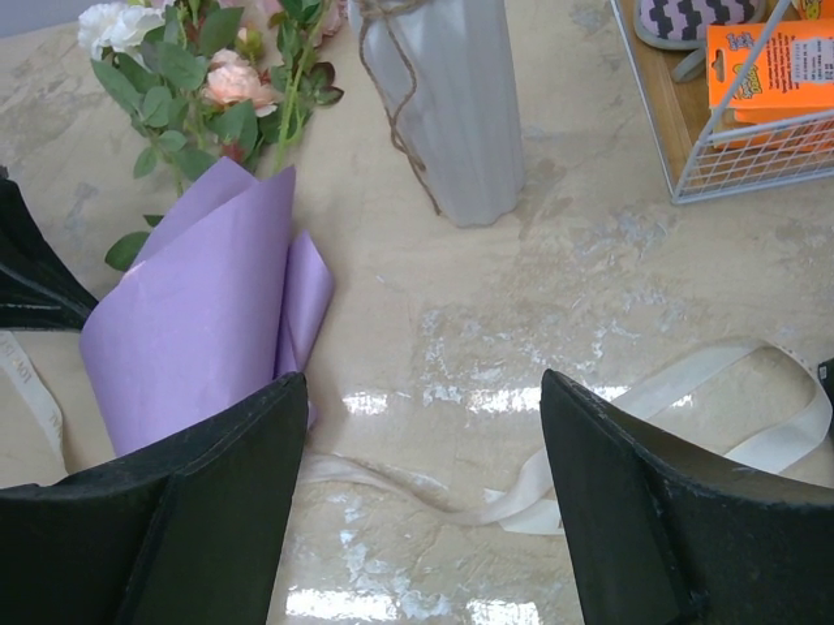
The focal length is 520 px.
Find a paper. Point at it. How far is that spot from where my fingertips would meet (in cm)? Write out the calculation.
Where the fingertips would meet: pixel (422, 382), depth ~ 14.9 cm
Paper: pixel (215, 311), depth ~ 37.0 cm
Forward = object depth - fingertip depth = 37.0 - 14.9 = 22.1 cm
Right of the fingertips ~ -15.2 cm
Down from the fingertips ~ -2.4 cm
Distance = sqrt(forward**2 + right**2 + down**2) = sqrt(22.1**2 + (-15.2)**2 + (-2.4)**2) = 26.9 cm
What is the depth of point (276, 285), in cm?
39.4
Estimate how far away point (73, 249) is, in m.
0.52
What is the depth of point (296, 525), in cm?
38.7
